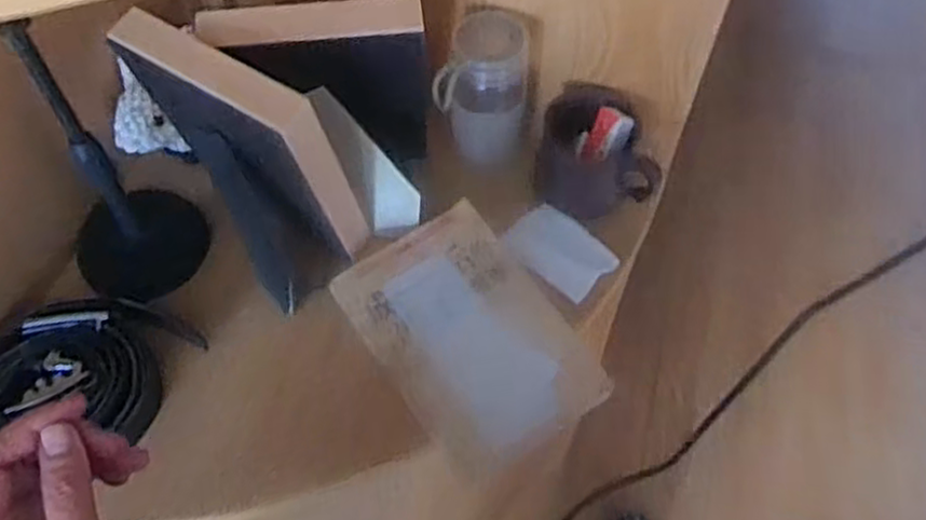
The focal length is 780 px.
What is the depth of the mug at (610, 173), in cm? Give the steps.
Endpoints: (588, 84), (588, 220)
True size: about 12.3 cm
Size in pixels = 220 - 84 = 136 px
Distance = focal length * true size / size in pixels = 780 * 12.3 / 136 = 70.5 cm
